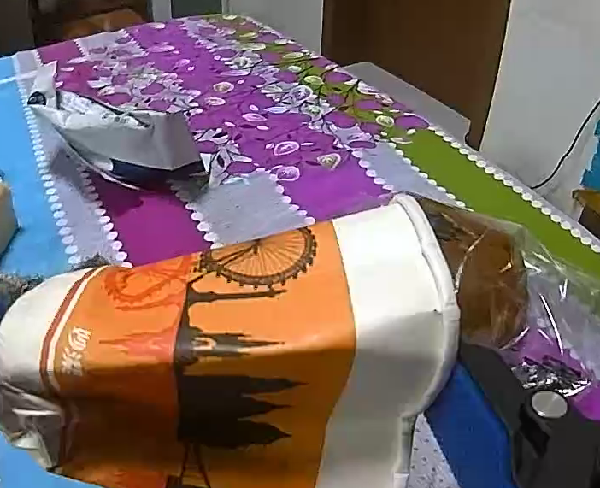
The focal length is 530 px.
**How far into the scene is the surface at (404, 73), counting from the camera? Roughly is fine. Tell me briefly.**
It's about 7 feet away.

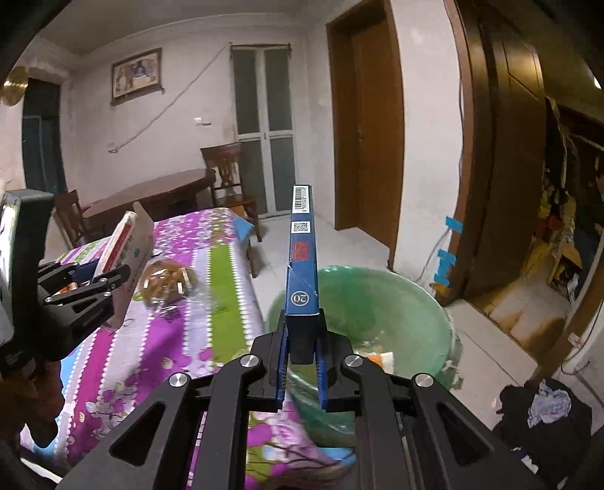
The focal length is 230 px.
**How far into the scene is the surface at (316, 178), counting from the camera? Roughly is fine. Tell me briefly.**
It's about 8 feet away.

